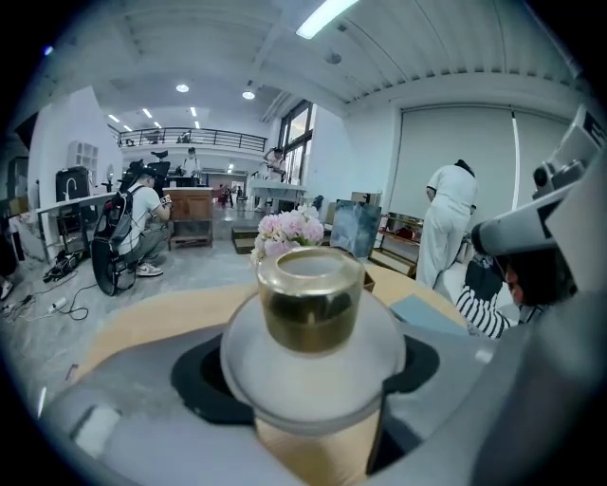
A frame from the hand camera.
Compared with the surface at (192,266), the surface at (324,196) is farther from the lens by 1.72 metres.
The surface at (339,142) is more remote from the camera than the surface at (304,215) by 2.13 metres.
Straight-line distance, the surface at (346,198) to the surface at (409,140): 1.37 metres.
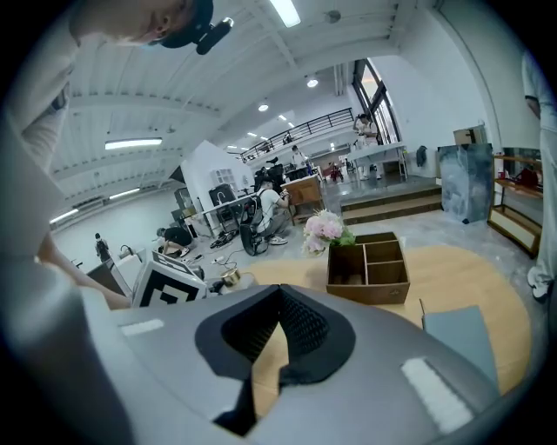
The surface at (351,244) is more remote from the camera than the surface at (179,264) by 0.17 metres.
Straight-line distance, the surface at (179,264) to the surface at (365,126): 3.58 metres.
